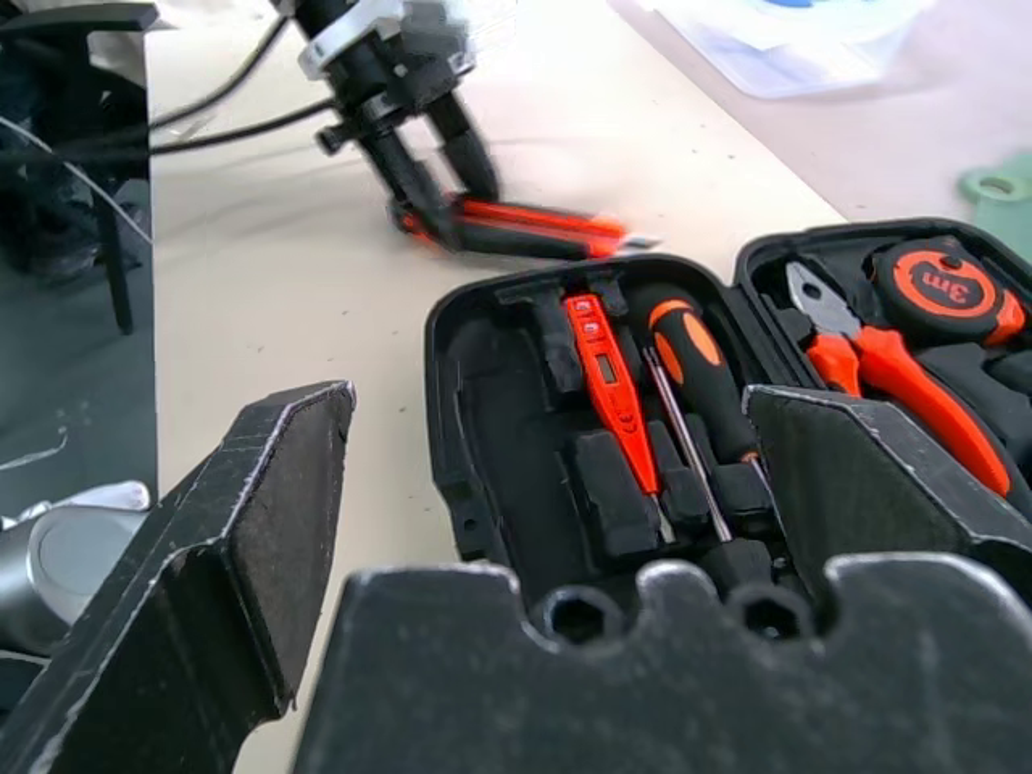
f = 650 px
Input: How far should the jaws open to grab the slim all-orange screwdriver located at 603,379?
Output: about 0.8 inches
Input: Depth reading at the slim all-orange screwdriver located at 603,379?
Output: about 10.6 inches
